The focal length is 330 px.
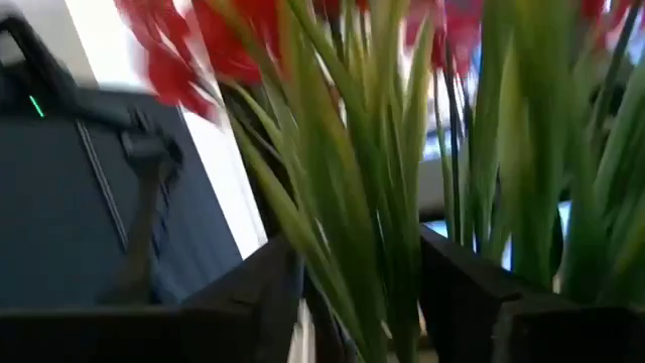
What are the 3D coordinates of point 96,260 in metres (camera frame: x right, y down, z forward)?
(-1.217, 0.411, 1.695)

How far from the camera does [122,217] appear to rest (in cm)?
183.3

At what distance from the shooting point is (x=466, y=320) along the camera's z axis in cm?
6.9

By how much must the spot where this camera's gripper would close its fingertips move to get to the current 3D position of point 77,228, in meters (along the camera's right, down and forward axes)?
(-1.294, 0.217, 1.541)

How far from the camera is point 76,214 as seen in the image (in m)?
1.656

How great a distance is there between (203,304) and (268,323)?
0.58 inches

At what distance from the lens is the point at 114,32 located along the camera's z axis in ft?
7.926

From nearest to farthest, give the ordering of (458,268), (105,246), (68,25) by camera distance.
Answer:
1. (458,268)
2. (105,246)
3. (68,25)

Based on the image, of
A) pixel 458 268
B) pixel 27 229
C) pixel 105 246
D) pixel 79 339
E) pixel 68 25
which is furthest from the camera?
pixel 68 25

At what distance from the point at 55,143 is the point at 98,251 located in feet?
1.936

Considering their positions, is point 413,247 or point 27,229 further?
point 27,229

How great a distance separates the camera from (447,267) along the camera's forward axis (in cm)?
7.7

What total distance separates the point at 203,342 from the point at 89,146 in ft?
7.057

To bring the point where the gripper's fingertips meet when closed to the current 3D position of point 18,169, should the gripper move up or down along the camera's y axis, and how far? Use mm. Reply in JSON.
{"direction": "up", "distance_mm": 76}

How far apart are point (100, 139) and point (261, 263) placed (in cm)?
215.0

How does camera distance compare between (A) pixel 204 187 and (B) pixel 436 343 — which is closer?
(B) pixel 436 343

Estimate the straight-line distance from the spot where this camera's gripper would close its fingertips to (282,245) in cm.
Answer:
3.3

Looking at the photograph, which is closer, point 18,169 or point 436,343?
point 436,343

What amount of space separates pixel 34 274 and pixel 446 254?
2.015m

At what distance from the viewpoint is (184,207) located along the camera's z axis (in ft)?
7.513

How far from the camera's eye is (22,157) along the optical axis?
5.029 feet

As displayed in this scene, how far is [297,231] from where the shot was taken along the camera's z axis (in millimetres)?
90

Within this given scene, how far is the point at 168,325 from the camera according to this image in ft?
0.113

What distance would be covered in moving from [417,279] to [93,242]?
2.062 metres

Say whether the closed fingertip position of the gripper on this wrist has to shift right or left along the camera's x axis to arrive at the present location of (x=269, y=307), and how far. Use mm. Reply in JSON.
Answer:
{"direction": "left", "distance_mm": 22}

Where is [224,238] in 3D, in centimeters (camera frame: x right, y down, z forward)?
(-80.9, 43.7, 253.5)

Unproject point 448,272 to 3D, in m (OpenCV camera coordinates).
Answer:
(0.028, 0.021, 0.076)
